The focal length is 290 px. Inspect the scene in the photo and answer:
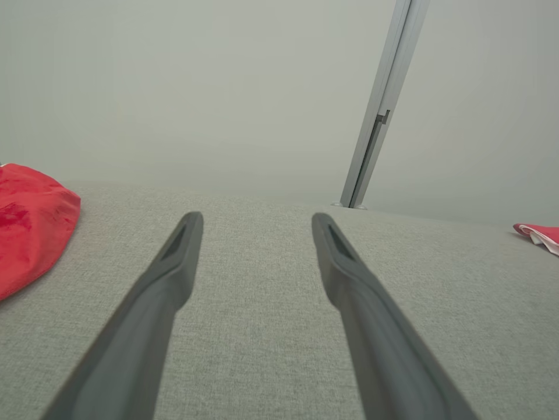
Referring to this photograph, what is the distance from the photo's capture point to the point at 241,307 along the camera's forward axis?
10.09 inches

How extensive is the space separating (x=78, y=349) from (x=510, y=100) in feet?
3.082

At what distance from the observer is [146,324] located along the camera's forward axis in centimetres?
6.4

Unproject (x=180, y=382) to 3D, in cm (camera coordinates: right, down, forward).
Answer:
(-6.9, 12.0, 19.5)

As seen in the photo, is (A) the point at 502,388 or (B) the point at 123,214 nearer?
(A) the point at 502,388

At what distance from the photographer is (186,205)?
0.410m

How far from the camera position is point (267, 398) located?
7.75 inches

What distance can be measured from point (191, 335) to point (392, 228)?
0.335m

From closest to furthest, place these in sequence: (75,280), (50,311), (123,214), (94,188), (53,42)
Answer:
1. (50,311)
2. (75,280)
3. (123,214)
4. (94,188)
5. (53,42)

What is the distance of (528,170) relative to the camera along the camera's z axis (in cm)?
77.9

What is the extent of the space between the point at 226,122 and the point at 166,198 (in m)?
0.346

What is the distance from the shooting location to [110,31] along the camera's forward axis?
0.599 metres

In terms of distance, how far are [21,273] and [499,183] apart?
1011 mm

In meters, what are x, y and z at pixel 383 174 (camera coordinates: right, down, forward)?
(0.281, -0.098, 0.781)

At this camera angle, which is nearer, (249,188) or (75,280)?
(75,280)

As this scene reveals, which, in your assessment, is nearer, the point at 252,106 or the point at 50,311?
the point at 50,311

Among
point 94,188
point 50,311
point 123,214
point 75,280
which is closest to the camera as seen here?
point 50,311

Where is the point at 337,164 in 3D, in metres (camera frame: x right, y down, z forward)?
(0.153, -0.122, 0.761)

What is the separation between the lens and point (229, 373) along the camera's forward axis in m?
0.206

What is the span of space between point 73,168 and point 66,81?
9.02 inches

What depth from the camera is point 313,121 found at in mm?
707

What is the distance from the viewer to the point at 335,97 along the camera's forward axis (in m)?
0.682

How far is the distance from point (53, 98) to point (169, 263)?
2.758 feet
